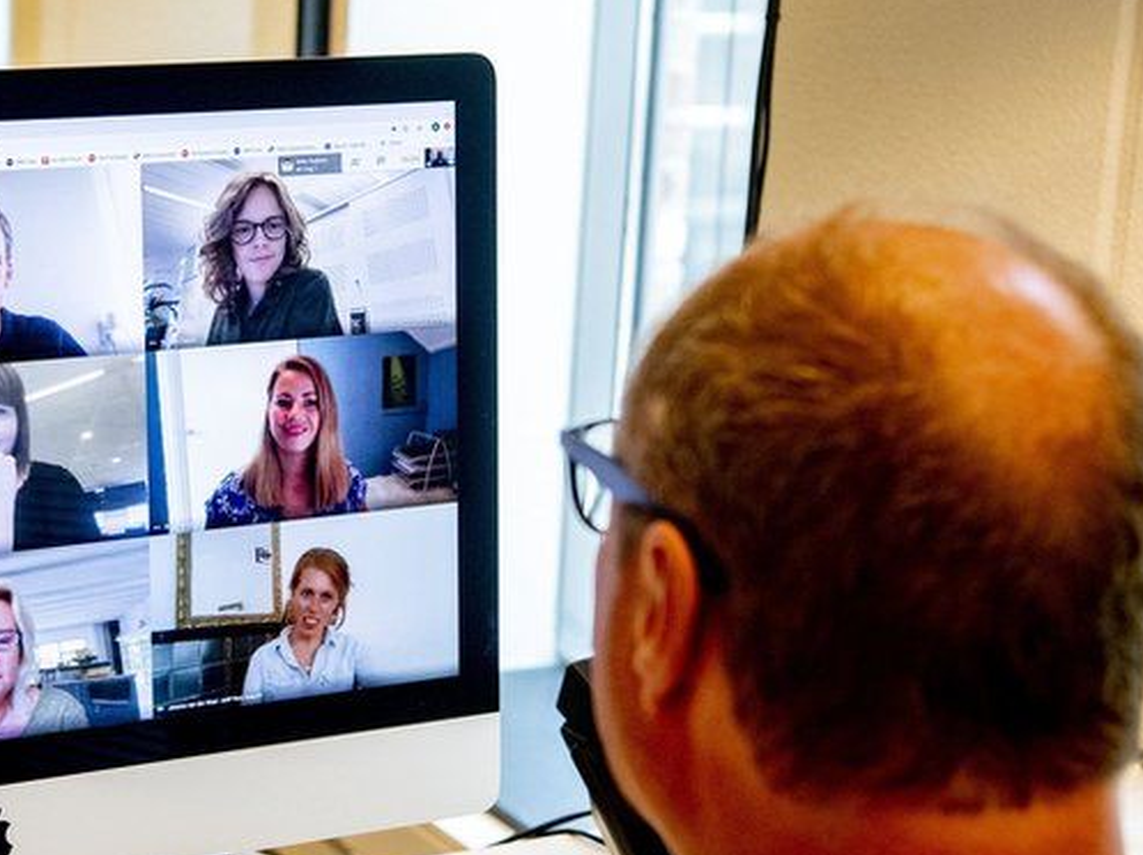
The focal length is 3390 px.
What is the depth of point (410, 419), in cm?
187.0
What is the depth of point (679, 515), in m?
1.35
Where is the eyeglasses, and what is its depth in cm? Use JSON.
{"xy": [622, 490], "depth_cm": 139.6}
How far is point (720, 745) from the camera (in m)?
1.36
